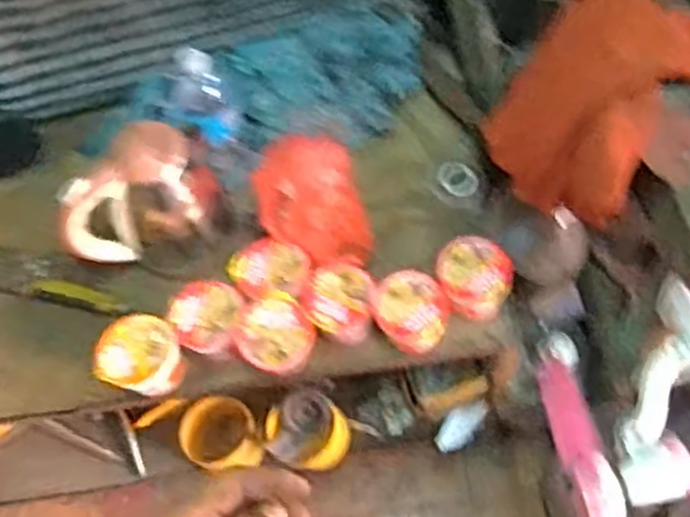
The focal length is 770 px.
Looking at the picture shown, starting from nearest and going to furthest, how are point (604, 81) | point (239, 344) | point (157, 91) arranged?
point (604, 81)
point (239, 344)
point (157, 91)

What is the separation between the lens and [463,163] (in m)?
1.165

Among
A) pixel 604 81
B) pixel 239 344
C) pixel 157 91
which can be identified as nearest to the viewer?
pixel 604 81

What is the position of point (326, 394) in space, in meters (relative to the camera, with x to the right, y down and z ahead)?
(-0.023, 0.214, 1.241)

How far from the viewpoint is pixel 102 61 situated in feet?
3.986

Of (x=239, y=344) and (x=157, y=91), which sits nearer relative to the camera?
(x=239, y=344)

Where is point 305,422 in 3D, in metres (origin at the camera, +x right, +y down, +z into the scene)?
(-0.056, 0.253, 1.216)

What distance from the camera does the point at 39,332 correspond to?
1.112 metres

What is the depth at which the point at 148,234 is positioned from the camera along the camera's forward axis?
105.5 cm

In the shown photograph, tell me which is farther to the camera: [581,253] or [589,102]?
[581,253]

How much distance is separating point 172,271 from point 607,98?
0.608 meters

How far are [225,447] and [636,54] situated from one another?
0.846 meters

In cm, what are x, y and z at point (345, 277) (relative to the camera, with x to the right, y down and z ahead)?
(0.5, 2.4, 101.0)

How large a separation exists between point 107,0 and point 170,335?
1.684 ft

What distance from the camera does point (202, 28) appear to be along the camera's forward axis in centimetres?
120.8

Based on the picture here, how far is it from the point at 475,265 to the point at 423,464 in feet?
1.703

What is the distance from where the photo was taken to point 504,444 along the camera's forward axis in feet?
4.492

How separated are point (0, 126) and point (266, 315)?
554 mm

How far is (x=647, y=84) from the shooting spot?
2.530ft

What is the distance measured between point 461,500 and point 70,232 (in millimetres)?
784

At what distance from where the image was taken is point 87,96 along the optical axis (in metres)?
1.240

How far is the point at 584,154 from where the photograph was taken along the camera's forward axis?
2.693 ft

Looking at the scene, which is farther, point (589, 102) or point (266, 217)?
point (266, 217)
